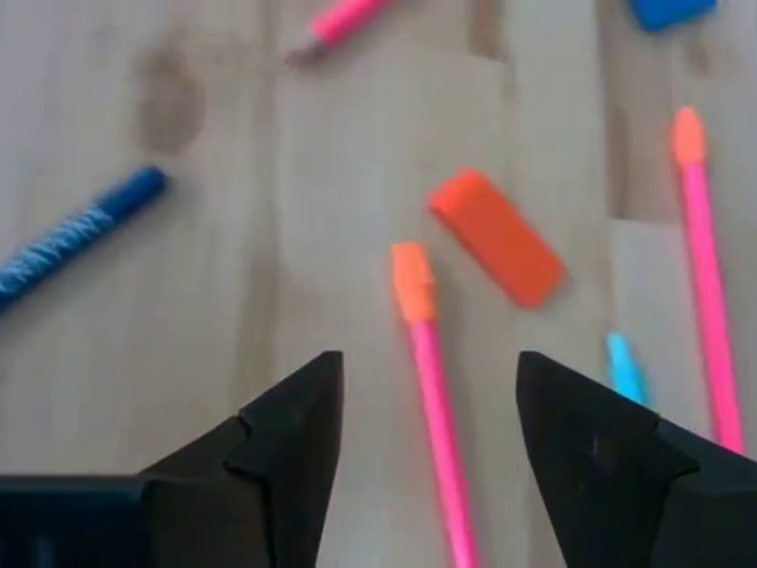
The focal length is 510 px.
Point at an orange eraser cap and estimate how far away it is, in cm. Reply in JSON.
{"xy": [412, 267], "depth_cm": 16.1}
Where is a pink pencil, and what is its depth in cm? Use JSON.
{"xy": [689, 131], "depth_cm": 21.0}
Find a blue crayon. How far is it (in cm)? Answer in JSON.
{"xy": [37, 261], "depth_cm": 13.2}
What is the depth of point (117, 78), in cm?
14.9
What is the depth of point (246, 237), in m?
0.15
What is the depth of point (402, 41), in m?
0.18
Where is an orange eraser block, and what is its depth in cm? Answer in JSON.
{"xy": [469, 204], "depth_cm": 17.0}
